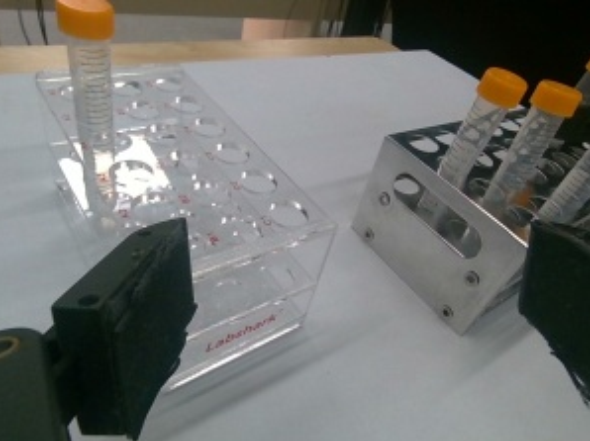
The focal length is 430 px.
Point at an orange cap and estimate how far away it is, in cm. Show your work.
Location: (555, 97)
Edge pixels: (535, 90), (576, 106)
Apparent size = sqrt((576 - 535)**2 + (106 - 90)**2) = 44 px
Physical size ~ 2.0 cm
Depth = focal length * physical size / apparent size = 430 * 2.0 / 44 = 19.5 cm
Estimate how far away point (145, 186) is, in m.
0.176
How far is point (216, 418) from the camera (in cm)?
18.3
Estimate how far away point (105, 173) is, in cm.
17.5
